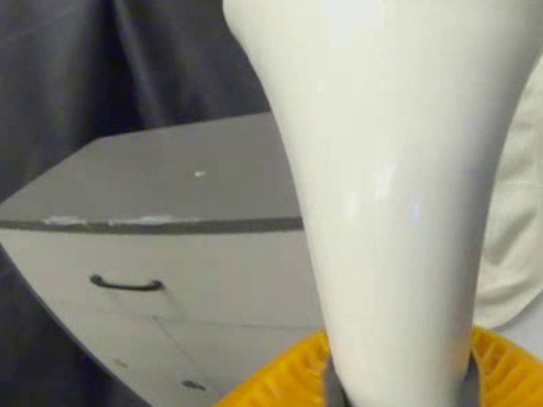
> Along the viewing direction, how far away is the spot at column 395, row 334?
It's 0.100 meters away.
> Along the viewing direction, how far away is the grey cabinet located at column 159, row 223?
It's 0.436 meters away.
> Along the viewing direction, how far away is the cream-white garment steamer located at column 396, row 140?
It's 0.090 meters away.
> Along the viewing direction, how far away is the spot at column 171, row 65?
It's 0.898 meters away.
> Along the viewing direction, how far away is the spot at column 165, row 324?
It's 0.558 meters away.
